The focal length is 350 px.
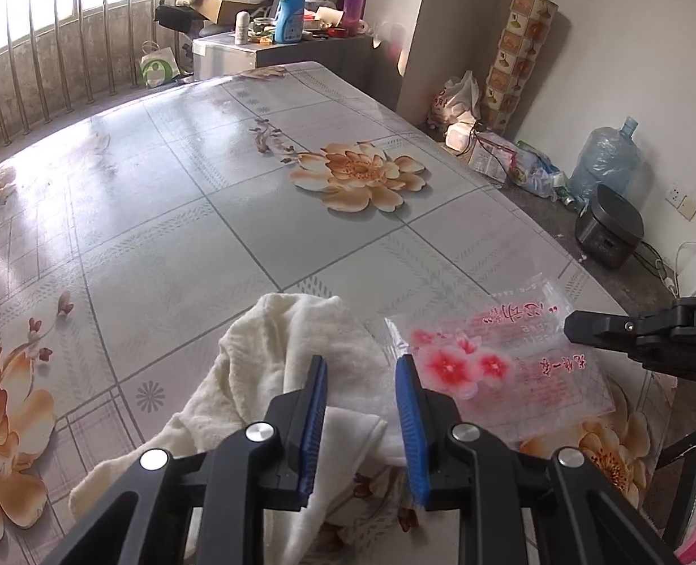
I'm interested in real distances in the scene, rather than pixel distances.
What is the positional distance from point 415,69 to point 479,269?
4.257 feet

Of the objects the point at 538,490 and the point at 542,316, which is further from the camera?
the point at 542,316

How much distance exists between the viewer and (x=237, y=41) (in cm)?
79.4

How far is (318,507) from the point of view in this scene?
3.88 inches

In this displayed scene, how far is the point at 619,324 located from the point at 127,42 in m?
2.34

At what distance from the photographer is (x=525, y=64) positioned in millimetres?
1142

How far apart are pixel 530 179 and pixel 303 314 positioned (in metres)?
1.35

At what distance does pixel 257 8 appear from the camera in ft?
3.58

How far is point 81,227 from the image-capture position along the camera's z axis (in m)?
0.19

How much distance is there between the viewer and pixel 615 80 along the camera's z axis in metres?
0.97

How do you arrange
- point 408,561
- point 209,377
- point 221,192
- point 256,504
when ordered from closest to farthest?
point 256,504, point 408,561, point 209,377, point 221,192

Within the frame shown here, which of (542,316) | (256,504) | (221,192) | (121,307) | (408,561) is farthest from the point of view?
(221,192)

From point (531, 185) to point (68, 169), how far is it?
1417 mm

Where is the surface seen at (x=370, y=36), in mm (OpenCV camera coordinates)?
(77, -923, 1066)

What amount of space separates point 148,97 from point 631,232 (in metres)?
1.30

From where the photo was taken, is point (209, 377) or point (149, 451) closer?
point (149, 451)

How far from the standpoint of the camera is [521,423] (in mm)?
142

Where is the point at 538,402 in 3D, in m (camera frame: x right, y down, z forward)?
(0.095, 0.060, 0.148)

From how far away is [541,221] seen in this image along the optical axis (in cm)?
111.2

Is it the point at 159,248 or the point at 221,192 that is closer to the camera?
the point at 159,248

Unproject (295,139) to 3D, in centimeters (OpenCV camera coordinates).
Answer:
(-4.7, -12.6, 28.7)

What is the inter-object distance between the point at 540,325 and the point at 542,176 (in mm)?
1292

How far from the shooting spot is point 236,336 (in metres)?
0.15
